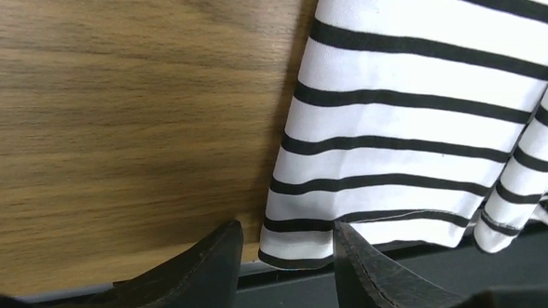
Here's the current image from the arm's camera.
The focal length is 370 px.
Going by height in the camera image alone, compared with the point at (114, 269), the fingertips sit higher.
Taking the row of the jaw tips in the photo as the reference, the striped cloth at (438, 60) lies above it.
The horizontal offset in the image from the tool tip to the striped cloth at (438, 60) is 2.1 inches right.
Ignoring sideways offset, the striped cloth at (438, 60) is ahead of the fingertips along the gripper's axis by 1.2 inches.
